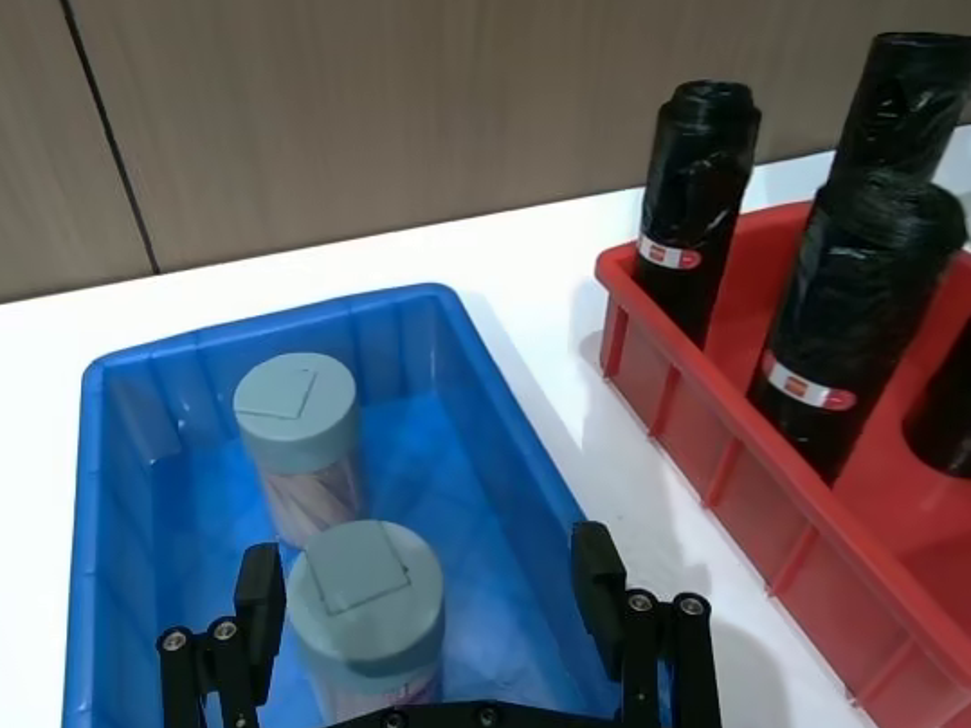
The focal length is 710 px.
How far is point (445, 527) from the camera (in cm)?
33.0
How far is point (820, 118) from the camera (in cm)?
56.7
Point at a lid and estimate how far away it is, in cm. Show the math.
Position in the image: (296, 404)
Edges: (239, 427), (355, 398)
Size in pixels = sqrt((355 - 239)^2 + (427 - 398)^2) = 120 px
True size: about 4.6 cm
Distance from the camera = focal length * true size / size in pixels = 710 * 4.6 / 120 = 27.2 cm
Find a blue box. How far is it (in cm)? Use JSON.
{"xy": [172, 509], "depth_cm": 34.1}
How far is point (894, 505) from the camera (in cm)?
32.7
